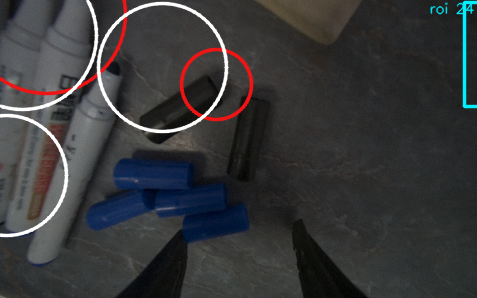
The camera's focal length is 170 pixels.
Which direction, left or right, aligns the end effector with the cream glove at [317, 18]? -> right
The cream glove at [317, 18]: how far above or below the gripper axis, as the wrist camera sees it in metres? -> up 0.098
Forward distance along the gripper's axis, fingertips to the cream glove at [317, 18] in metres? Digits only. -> 0.012
